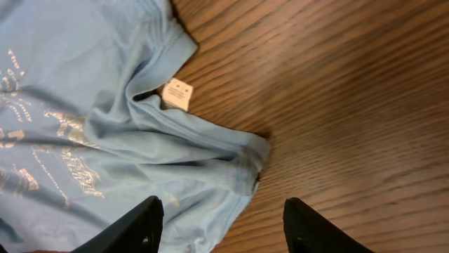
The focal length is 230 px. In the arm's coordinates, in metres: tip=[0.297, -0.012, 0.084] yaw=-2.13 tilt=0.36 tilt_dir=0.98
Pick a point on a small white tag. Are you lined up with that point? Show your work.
Small white tag: at (178, 91)
Spot straight below the gripper: (266, 125)
Error right in the image ≈ -0.076 m
Error up in the image ≈ 0.018 m
Image right, in the arm's axes = (cos(yaw), sin(yaw)) = (cos(-2.13), sin(-2.13)) = (-0.531, -0.848)
Image up, in the arm's axes = (-sin(yaw), cos(yaw)) = (0.848, -0.531)
Move = error right × image right + error up × image up = -0.076 × (-0.531, -0.848) + 0.018 × (0.848, -0.531) = (0.056, 0.055) m
Goal = tip + move = (0.297, -0.012) + (0.056, 0.055) = (0.353, 0.043) m
Length of the move = √(0.056² + 0.055²) = 0.078 m
Lined up (within 0.02 m)? 0.078 ≥ 0.02, so no
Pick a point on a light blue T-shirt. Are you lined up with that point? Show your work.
Light blue T-shirt: at (100, 151)
Spot straight below the gripper: (266, 125)
Error right in the image ≈ -0.187 m
Error up in the image ≈ -0.064 m
Image right, in the arm's axes = (cos(yaw), sin(yaw)) = (cos(-2.13), sin(-2.13)) = (-0.531, -0.848)
Image up, in the arm's axes = (-sin(yaw), cos(yaw)) = (0.848, -0.531)
Move = error right × image right + error up × image up = -0.187 × (-0.531, -0.848) + (-0.064) × (0.848, -0.531) = (0.045, 0.193) m
Goal = tip + move = (0.297, -0.012) + (0.045, 0.193) = (0.342, 0.181) m
Length of the move = √(0.045² + 0.193²) = 0.198 m
Lined up (within 0.02 m)? 0.198 ≥ 0.02, so no
